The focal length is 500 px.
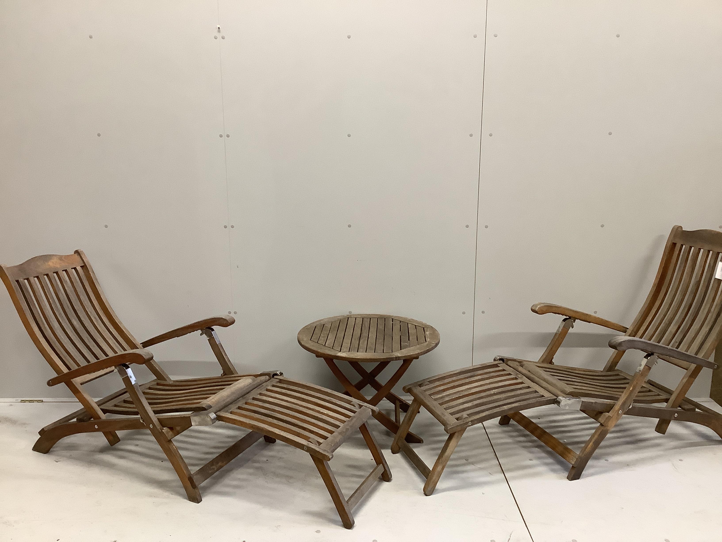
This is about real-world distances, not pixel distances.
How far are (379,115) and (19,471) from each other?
2.76 metres

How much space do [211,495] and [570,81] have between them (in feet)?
9.99

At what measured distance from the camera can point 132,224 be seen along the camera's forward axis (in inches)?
126

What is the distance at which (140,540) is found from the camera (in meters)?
2.05

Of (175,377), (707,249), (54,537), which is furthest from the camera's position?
(175,377)

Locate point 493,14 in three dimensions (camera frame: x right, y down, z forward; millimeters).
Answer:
(781, -1514, 2924)

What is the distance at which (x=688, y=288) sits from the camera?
2.91 metres

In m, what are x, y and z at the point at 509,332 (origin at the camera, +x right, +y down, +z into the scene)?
(0.98, 0.41, 3.26)

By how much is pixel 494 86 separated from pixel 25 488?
3318mm

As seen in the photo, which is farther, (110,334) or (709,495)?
(110,334)

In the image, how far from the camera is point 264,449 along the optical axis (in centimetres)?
279

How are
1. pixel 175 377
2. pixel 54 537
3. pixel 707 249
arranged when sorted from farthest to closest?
1. pixel 175 377
2. pixel 707 249
3. pixel 54 537

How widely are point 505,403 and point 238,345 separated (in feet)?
5.77

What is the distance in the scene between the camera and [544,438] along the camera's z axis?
104 inches

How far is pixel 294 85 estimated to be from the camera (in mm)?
3016

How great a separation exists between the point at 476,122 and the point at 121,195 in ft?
7.49

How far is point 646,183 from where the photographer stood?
3.11 metres

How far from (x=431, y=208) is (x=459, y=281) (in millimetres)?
509

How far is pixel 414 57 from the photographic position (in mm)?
2971

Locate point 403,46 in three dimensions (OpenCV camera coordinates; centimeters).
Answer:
(25, -134, 296)

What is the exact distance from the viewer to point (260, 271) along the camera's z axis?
10.5ft

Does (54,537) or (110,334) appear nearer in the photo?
(54,537)

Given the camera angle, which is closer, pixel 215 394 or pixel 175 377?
pixel 215 394
